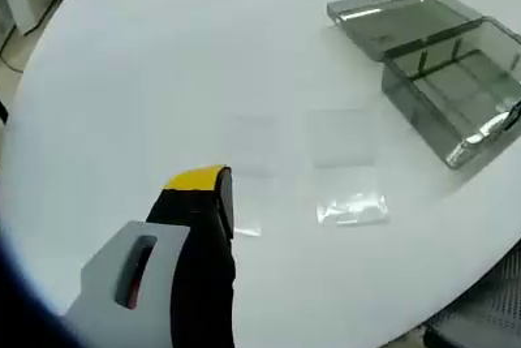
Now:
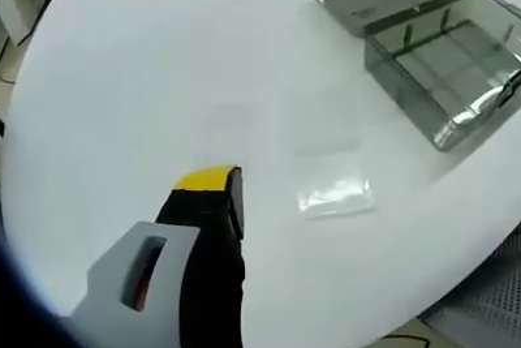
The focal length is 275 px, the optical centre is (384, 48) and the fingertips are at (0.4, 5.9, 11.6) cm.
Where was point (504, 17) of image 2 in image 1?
[512, 47]
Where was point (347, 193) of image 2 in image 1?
[363, 205]
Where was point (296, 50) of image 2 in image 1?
[316, 70]
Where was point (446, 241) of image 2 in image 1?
[455, 251]
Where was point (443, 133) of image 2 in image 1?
[454, 153]
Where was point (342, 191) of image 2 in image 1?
[359, 203]
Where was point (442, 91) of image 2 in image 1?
[454, 115]
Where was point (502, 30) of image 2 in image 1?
[509, 59]
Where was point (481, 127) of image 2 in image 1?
[489, 148]
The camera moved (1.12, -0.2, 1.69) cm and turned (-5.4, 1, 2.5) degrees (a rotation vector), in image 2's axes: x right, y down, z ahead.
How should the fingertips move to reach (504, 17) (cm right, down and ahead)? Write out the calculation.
Match in image 1: (512, 47)
Lens distortion: small
With the camera's turn undone = (512, 47) rotated by (5.4, -1, -2.5) degrees = (506, 16)
Disparity in x = 506 − 504 = 2 px, too small to triangulate
Depth ≈ 27.9 cm
Right of the camera ≈ 13.1 cm
Down from the camera ≈ -3.4 cm
From the fingertips = (right, down, depth) − fingertips = (13.1, -3.4, 27.9) − (0.4, 5.9, 11.6) = (12.7, -9.3, 16.3) cm
Between the fingers? no
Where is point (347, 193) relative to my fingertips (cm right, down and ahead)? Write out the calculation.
Match in image 1: (363, 205)
Lens distortion: too large to triangulate
Depth ≈ 16.8 cm
Right of the camera ≈ -2.6 cm
Down from the camera ≈ 9.9 cm
From the fingertips = (right, down, depth) − fingertips = (-2.6, 9.9, 16.8) − (0.4, 5.9, 11.6) = (-3.0, 4.0, 5.2) cm
Between the fingers? no
